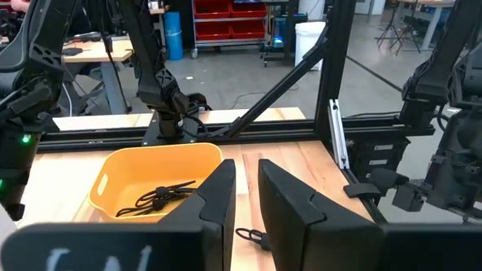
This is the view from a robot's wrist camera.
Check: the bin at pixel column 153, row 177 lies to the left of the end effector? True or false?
True.
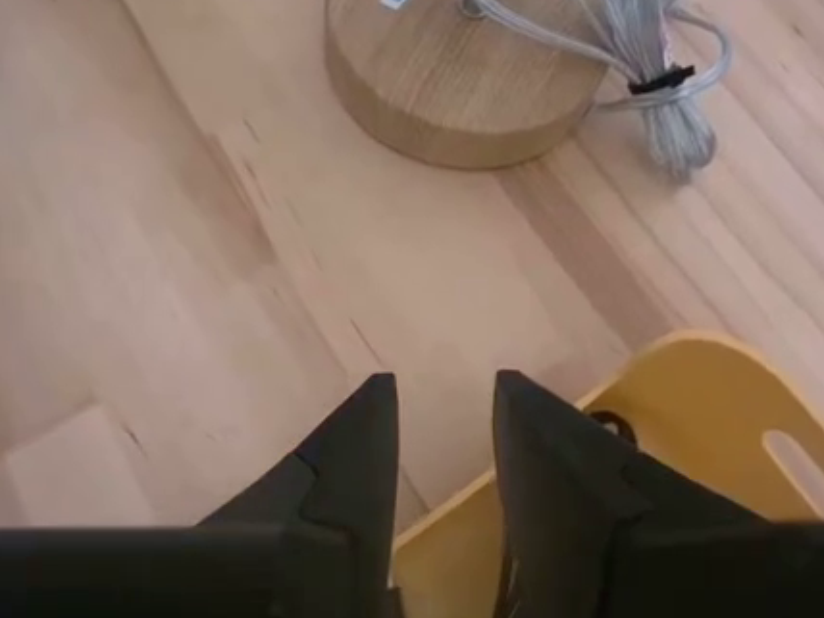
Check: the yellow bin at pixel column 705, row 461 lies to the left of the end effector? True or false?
False.
